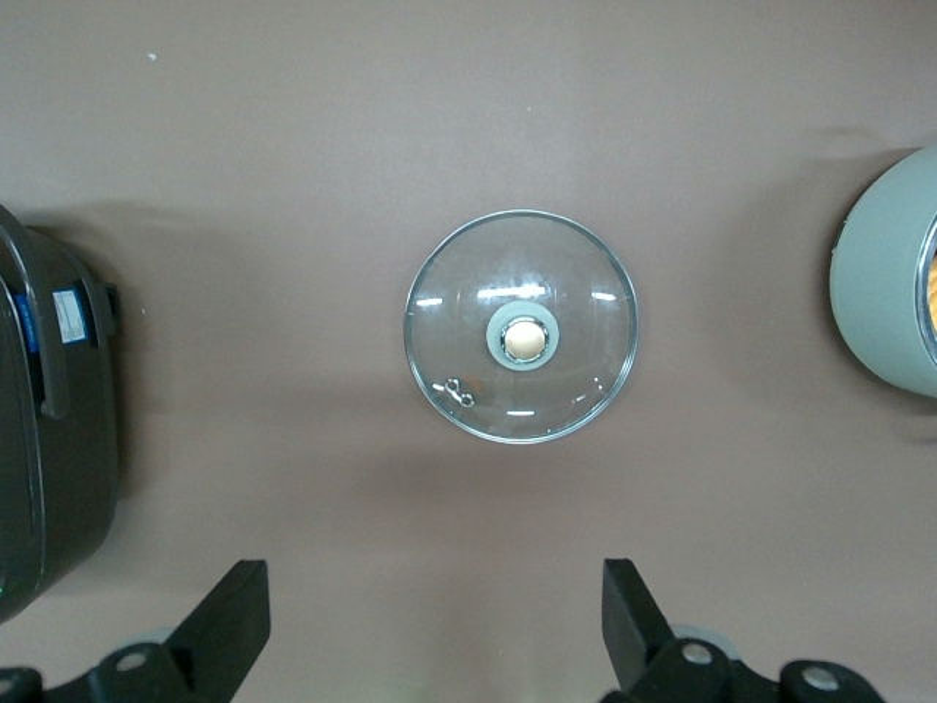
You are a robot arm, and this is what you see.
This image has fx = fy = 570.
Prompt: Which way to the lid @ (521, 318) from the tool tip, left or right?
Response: right

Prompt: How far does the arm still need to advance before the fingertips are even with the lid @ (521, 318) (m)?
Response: 0.408 m

